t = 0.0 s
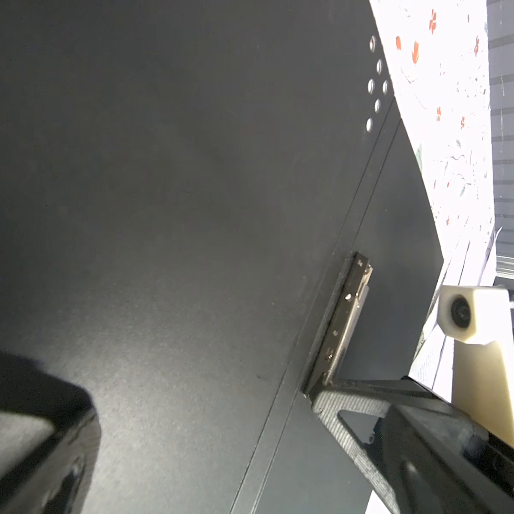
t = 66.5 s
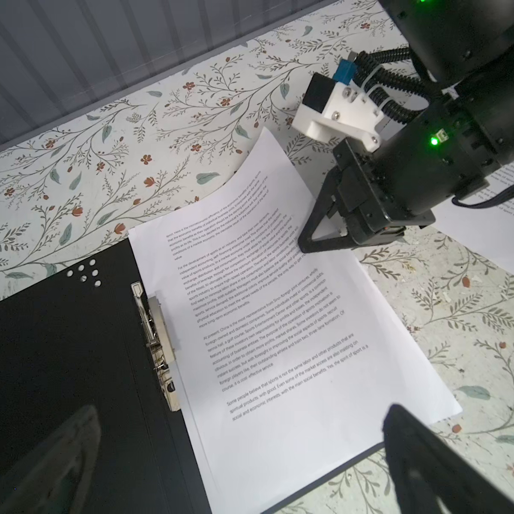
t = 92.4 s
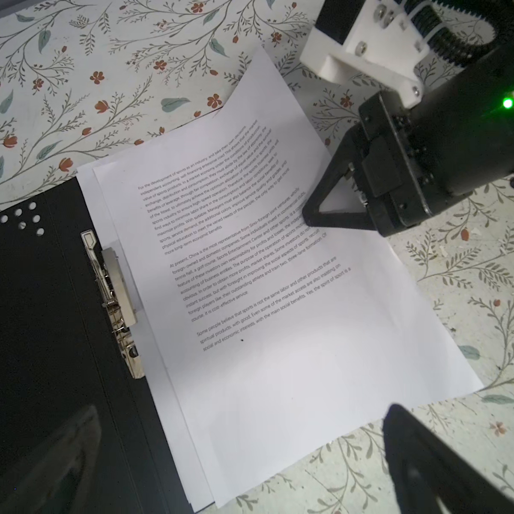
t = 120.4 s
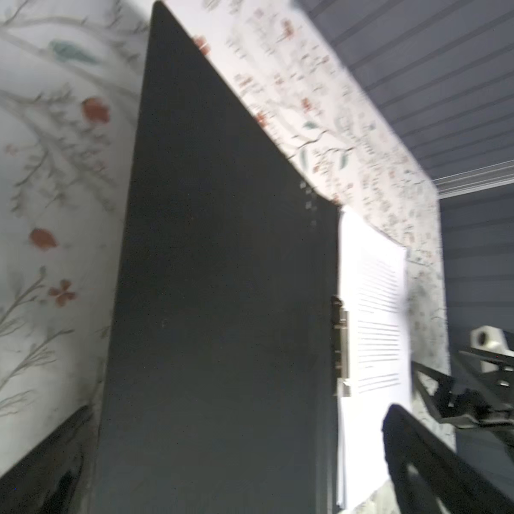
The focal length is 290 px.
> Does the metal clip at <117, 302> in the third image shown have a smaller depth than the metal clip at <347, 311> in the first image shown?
No.
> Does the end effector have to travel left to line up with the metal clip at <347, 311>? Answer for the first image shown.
No.
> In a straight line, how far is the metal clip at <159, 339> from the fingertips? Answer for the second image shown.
224 mm.
